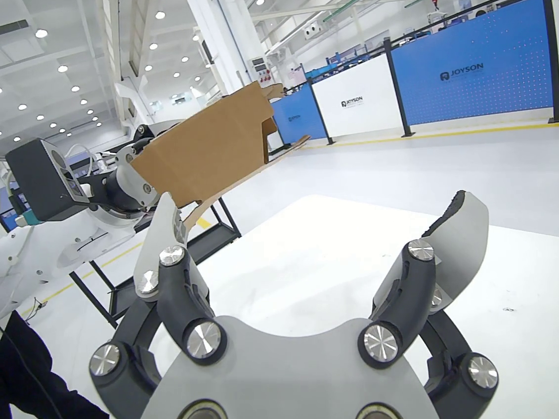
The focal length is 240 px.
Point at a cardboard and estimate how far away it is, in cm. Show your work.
Position in the image: (207, 154)
Edge pixels: (199, 112), (240, 181)
Size in pixels = √((240 − 199)² + (181 − 112)²) = 80 px
Actual size ≈ 7.6 cm
Distance from the camera = focal length × actual size / size in pixels = 240 × 7.6 / 80 = 22.8 cm
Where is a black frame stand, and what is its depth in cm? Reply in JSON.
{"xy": [220, 234], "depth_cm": 149.6}
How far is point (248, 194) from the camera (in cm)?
308.6
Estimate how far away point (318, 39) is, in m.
5.690
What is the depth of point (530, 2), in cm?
170.6
